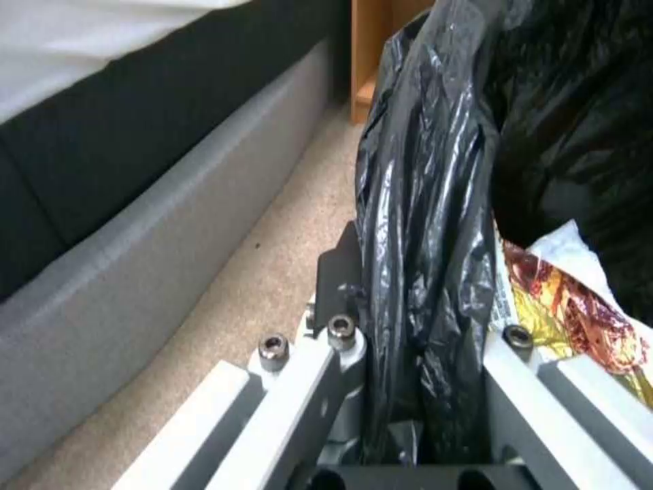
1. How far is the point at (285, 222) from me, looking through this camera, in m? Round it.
0.60
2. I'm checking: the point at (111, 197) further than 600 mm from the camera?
No.
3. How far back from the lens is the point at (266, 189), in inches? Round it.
25
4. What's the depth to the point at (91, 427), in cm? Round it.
41
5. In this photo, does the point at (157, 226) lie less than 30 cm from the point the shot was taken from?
No.
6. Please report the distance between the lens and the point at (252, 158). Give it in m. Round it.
0.57
